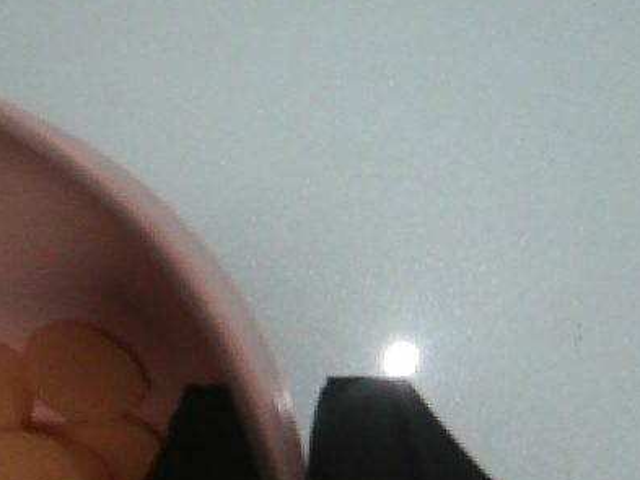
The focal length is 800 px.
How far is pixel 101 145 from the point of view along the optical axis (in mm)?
430

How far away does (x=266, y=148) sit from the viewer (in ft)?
1.403

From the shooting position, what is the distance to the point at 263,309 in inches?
14.55

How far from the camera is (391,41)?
1.562ft

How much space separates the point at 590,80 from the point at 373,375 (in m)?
0.220

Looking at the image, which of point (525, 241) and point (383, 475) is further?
point (525, 241)

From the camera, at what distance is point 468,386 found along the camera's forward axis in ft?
1.141

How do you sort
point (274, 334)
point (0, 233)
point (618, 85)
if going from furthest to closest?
1. point (618, 85)
2. point (274, 334)
3. point (0, 233)

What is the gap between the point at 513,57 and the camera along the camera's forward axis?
46.6 cm

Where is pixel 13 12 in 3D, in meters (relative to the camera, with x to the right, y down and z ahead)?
(-0.193, -0.143, 0.495)

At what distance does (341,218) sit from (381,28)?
0.477ft

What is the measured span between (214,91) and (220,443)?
0.372m

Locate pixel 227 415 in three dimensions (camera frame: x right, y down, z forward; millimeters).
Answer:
(-12, 23, 107)

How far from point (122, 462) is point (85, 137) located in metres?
0.317

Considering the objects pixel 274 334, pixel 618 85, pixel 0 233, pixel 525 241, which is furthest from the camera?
pixel 618 85

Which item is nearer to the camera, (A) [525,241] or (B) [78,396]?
(B) [78,396]

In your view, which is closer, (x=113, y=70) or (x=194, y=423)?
(x=194, y=423)

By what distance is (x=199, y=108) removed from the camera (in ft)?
1.462

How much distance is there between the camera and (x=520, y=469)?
32.7 cm

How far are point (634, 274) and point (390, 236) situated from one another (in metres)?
0.113

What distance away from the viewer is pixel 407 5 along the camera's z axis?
19.46 inches

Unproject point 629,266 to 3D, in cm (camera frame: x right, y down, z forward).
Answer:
(14.3, 1.2, 38.3)

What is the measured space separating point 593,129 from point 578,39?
0.071 metres
